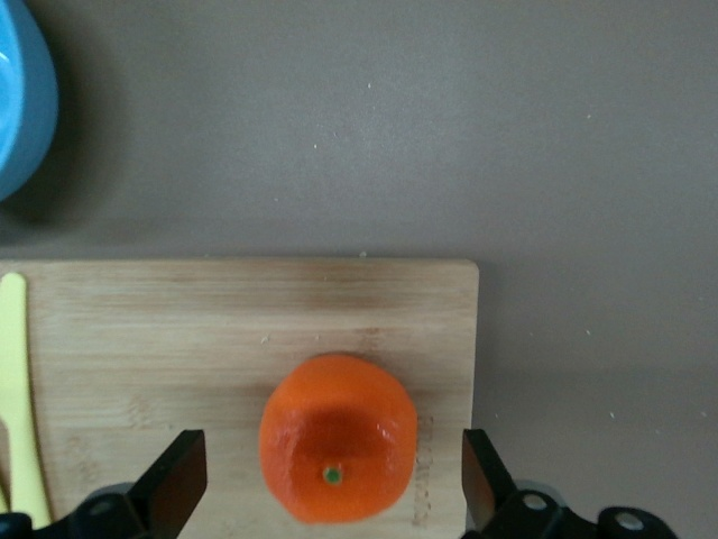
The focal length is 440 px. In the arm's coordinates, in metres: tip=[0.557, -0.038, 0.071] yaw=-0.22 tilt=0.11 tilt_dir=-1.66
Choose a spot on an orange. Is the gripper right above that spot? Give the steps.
Orange: pixel (337, 440)
Going straight down, the gripper lands at: (337, 414)
Error right in the picture ≈ -0.001 m
Error up in the picture ≈ -0.009 m
Picture right, in the arm's axes = (cos(yaw), sin(yaw)) = (cos(-0.22), sin(-0.22)) = (0.976, -0.218)
Picture up, in the arm's axes = (-sin(yaw), cos(yaw)) = (0.218, 0.976)
Move = error right · picture right + error up · picture up = -0.001 · (0.976, -0.218) + (-0.009) · (0.218, 0.976) = (-0.003, -0.009) m
Target = tip + move = (0.557, -0.038) + (-0.003, -0.009) = (0.554, -0.047) m
Distance to move = √((-0.003)² + (-0.009)²) = 0.009 m
Lined up (within 0.02 m)? 0.009 < 0.02, so yes
